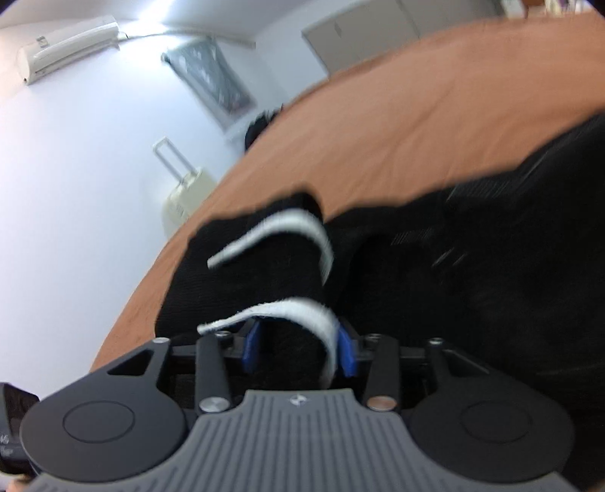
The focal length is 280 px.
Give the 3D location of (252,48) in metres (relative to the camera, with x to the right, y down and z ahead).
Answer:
(-0.715, -2.803, 3.214)

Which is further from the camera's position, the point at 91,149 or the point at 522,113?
the point at 91,149

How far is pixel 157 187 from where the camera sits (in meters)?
1.765

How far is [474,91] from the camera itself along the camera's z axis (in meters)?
0.380

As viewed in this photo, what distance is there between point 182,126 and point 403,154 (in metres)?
2.220

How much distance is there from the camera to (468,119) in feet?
1.068

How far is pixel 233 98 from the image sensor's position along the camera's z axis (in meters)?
2.672

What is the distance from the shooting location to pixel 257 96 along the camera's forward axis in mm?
3031

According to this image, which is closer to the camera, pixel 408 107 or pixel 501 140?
pixel 501 140

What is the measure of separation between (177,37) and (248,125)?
134.8cm

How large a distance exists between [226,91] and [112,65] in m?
1.306

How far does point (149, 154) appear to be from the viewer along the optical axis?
1.745 m

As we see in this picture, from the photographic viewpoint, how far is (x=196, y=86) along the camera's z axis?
7.395 ft

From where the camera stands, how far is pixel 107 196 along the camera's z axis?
4.700ft

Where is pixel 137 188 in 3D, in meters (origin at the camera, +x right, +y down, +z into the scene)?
(-1.106, -0.396, 1.626)

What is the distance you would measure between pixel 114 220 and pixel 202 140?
109.1 centimetres

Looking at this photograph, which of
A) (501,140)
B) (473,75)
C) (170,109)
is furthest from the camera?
(170,109)

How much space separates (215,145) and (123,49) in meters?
1.331

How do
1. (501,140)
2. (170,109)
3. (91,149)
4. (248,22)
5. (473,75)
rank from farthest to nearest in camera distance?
(248,22), (170,109), (91,149), (473,75), (501,140)

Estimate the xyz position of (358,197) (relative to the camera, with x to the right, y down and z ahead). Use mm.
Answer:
(68, -59, 335)

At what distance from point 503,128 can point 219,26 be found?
3657 millimetres

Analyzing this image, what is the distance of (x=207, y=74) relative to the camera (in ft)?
7.906
